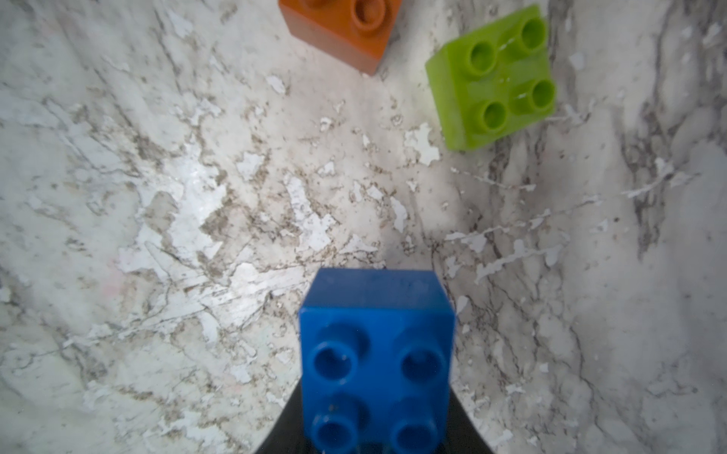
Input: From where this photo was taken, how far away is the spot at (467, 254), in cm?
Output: 11.7 cm.
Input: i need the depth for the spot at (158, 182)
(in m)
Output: 0.095 m.
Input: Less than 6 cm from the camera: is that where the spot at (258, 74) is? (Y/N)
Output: N.
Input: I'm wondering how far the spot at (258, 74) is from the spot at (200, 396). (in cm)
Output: 13.6 cm.
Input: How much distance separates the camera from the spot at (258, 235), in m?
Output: 0.104 m.
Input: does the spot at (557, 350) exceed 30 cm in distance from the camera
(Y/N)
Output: N.
